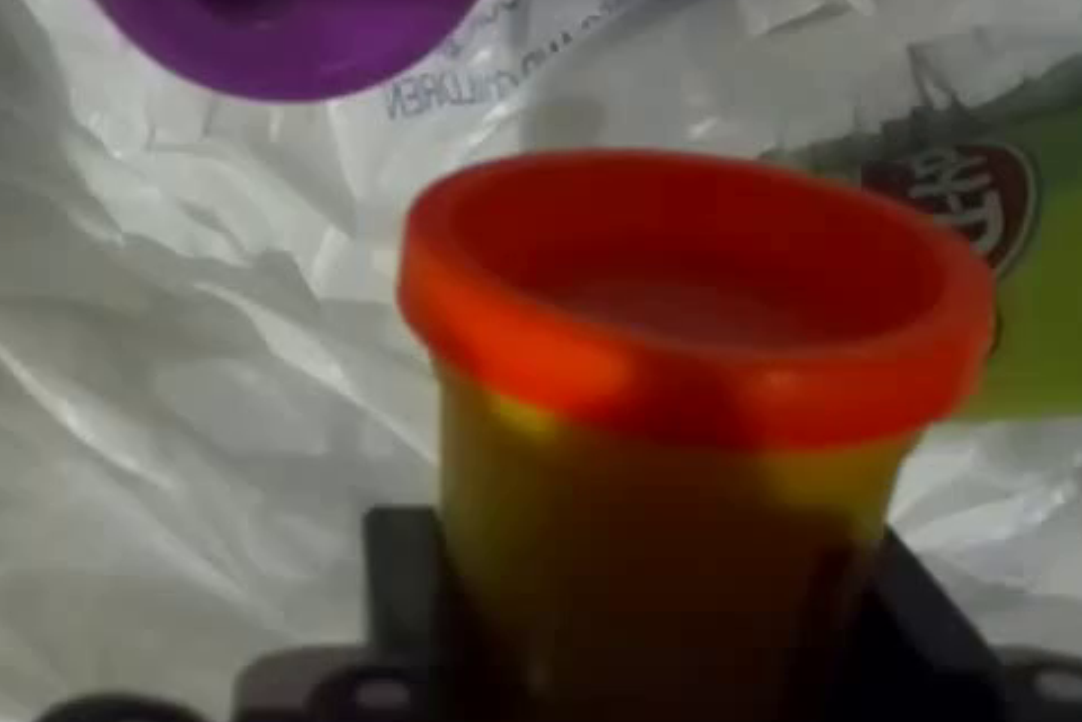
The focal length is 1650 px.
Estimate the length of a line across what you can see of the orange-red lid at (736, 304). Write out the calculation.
Actual size ≈ 4.8 cm
Opposite edges: (399, 271), (989, 330)
Size in the image = √((989 - 399)² + (330 - 271)²) = 593 px
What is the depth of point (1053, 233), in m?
0.224
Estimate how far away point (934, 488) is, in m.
0.262
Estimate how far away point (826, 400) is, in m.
0.125
